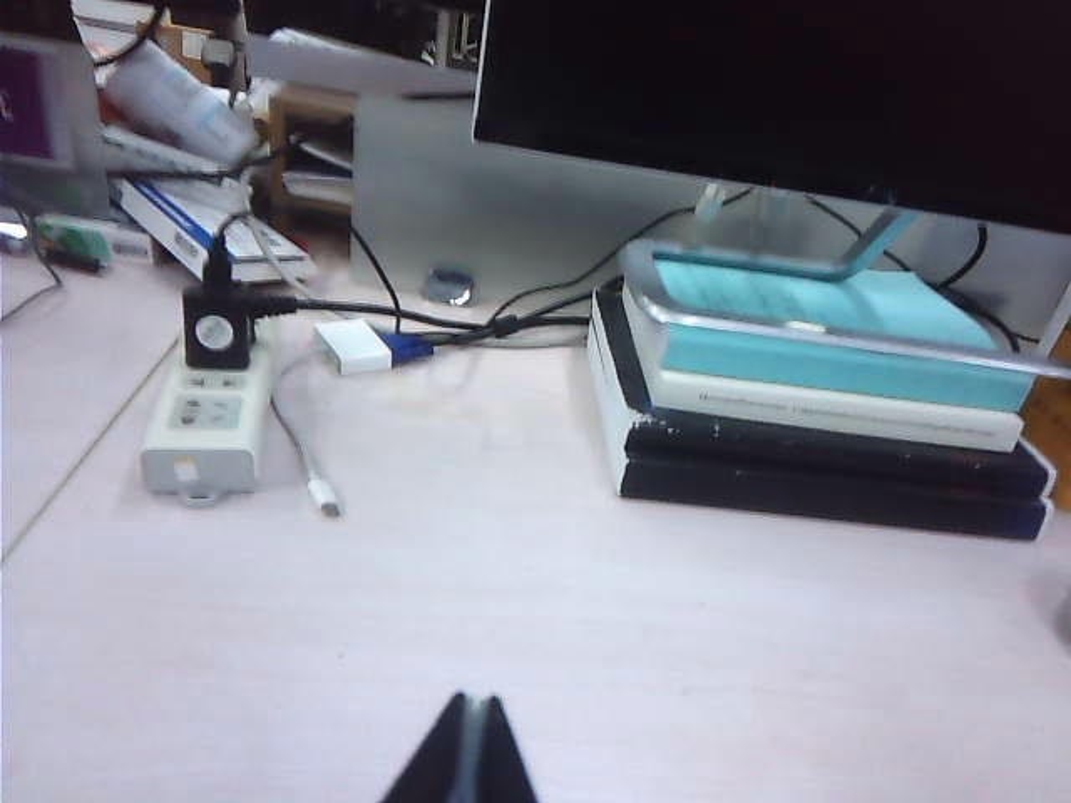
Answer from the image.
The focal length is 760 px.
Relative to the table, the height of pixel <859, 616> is 0.0 inches.
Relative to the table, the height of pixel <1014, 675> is 0.0 inches.
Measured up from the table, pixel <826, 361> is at 3.6 inches.
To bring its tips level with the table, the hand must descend 8.1 inches.
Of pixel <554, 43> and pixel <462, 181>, pixel <554, 43> is higher.
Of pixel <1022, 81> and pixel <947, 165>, pixel <947, 165> is lower.
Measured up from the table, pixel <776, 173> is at 7.5 inches.
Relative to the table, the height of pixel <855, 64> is 10.2 inches.
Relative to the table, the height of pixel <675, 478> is 0.7 inches.
